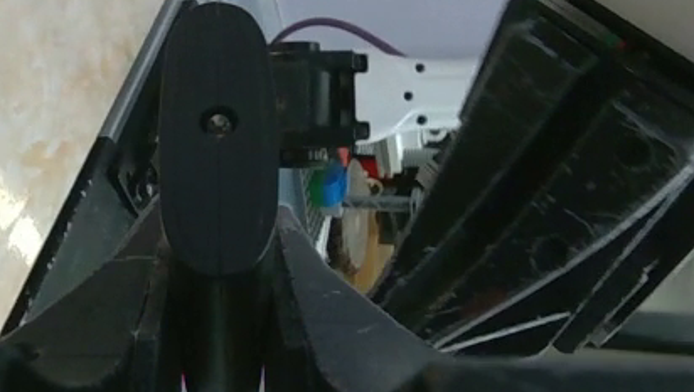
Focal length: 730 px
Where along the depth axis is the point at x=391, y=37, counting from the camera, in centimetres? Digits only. 88.2
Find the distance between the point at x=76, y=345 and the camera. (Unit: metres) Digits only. 0.077
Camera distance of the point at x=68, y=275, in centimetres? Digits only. 43.0
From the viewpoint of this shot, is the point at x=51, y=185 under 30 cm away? nope
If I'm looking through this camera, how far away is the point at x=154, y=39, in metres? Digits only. 0.538
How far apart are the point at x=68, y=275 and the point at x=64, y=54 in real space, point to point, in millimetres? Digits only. 136
